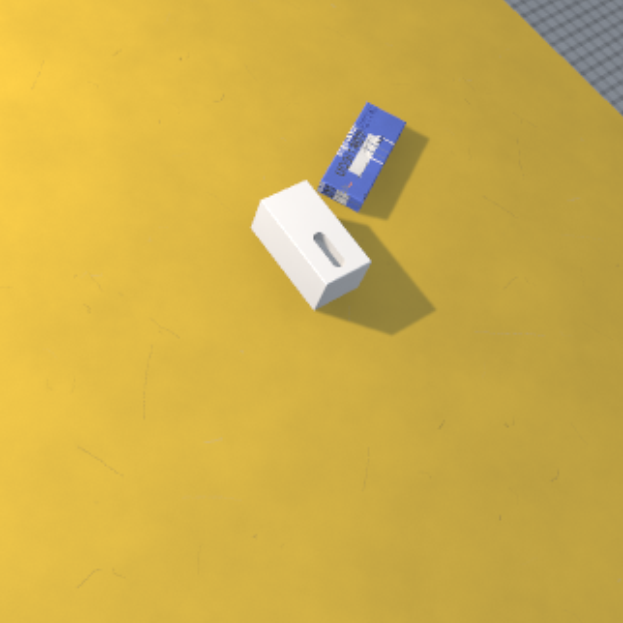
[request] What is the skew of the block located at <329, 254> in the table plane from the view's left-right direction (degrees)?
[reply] 53°
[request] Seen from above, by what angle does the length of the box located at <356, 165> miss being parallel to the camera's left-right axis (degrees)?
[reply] 66°
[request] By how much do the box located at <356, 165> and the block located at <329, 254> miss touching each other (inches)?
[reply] 0.8in
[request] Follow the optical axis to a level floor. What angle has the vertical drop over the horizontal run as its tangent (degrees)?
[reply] 56°
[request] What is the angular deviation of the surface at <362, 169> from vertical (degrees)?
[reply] 90°
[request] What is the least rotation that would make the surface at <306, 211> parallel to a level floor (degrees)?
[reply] 0°
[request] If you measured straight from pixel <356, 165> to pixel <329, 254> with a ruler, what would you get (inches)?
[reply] 3.3in
